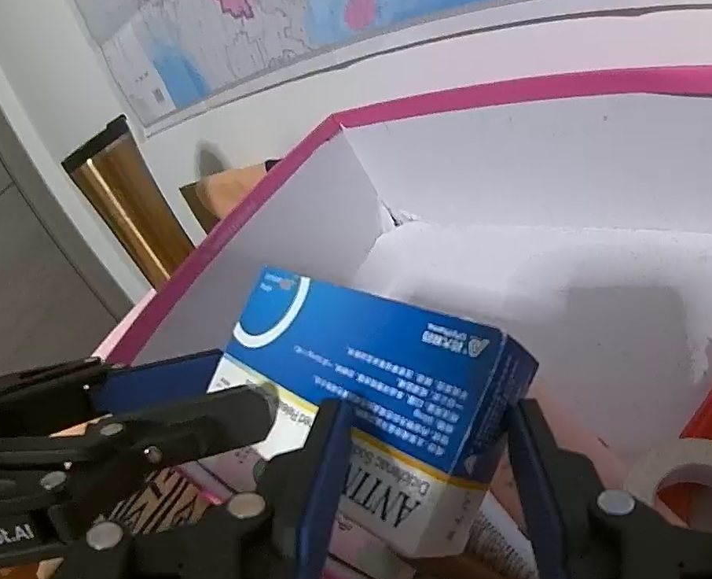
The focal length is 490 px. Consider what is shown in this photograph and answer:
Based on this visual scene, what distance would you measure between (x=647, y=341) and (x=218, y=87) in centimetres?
49.4

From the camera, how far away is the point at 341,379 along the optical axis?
0.139m

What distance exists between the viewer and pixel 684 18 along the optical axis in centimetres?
19.2

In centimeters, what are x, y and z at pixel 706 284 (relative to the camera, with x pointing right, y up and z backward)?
(18.1, 0.3, -20.4)

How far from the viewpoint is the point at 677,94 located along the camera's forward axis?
18.1 cm

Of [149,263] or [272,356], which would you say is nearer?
[272,356]

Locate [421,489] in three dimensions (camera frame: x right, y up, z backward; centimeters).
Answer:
(1.5, -4.8, -10.8)

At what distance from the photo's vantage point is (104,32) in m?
0.565

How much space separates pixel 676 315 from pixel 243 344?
203 mm

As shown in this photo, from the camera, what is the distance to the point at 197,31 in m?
0.454

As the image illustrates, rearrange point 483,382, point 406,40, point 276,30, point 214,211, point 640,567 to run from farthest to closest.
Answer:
point 214,211 > point 276,30 > point 406,40 > point 483,382 > point 640,567

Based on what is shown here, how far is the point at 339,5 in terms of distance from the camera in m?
0.332

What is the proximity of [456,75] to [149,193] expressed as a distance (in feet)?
1.095

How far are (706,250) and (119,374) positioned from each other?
0.296 meters

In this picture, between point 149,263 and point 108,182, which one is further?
point 149,263

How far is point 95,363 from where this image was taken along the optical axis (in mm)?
186

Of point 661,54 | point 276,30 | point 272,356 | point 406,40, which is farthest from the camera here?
point 276,30

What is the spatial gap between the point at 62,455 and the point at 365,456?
8.2 cm

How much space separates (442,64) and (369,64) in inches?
2.62

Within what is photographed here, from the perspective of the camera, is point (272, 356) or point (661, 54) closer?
point (272, 356)

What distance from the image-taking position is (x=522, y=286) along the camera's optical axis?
27.2 cm

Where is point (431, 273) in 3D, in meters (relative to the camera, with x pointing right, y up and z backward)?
(0.050, 0.011, -0.322)

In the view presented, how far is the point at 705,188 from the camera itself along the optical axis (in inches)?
8.09
